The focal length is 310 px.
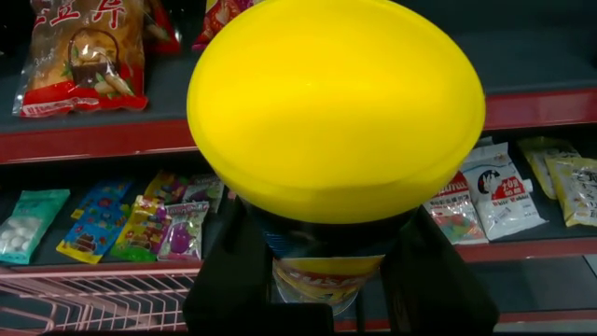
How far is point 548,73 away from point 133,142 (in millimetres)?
510

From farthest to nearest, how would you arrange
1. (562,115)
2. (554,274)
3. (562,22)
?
1. (554,274)
2. (562,22)
3. (562,115)

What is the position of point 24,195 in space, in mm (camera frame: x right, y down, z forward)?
(-757, 55, 824)

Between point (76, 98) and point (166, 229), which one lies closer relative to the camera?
point (76, 98)

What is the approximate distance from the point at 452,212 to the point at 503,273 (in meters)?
0.529

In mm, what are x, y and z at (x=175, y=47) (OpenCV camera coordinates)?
(-199, -206, 483)

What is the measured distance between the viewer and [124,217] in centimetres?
77.7

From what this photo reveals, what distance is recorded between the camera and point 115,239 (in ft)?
2.441

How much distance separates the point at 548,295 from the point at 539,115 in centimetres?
92.7

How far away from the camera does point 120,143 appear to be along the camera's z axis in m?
0.378

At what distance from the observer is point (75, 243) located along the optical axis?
751 millimetres

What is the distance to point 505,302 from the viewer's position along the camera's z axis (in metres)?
0.960

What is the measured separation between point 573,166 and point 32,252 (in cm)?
135.8

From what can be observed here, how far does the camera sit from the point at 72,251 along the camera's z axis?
74.5 cm

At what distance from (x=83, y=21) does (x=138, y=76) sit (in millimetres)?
92

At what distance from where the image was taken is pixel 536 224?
672 millimetres

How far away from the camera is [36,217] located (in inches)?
30.59

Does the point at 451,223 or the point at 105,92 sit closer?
the point at 105,92

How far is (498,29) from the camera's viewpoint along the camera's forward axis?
1.435 feet

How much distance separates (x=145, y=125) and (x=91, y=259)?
55.1cm

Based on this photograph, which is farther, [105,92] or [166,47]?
[166,47]

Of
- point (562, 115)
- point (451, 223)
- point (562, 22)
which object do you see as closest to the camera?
point (562, 115)

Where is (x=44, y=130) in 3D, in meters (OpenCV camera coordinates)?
(-0.326, -0.058, 0.381)
